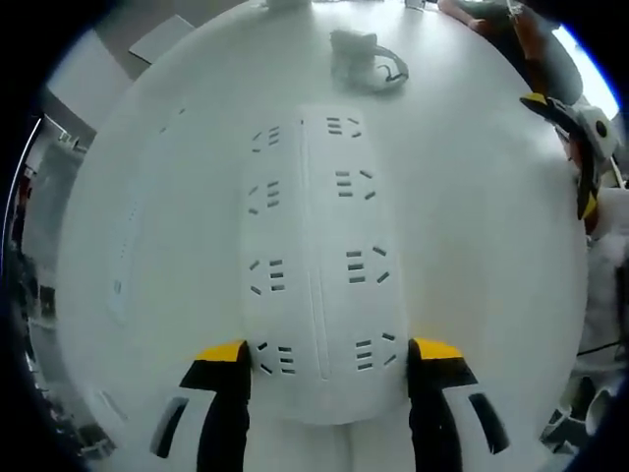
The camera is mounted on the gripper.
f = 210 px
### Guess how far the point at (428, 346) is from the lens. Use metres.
The depth is 0.093 m.

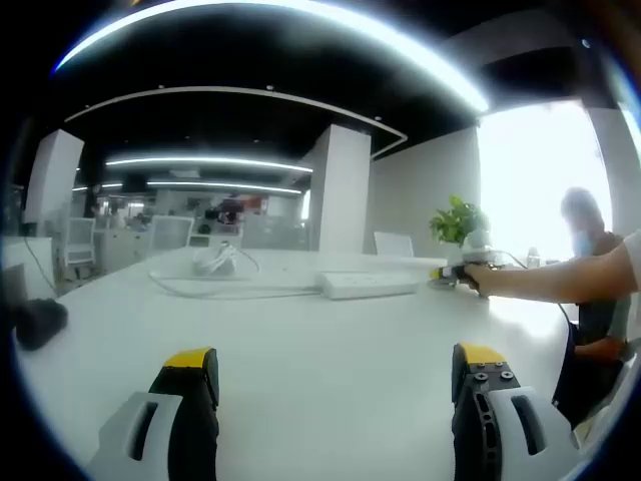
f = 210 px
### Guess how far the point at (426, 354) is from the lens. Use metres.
The depth is 0.185 m.

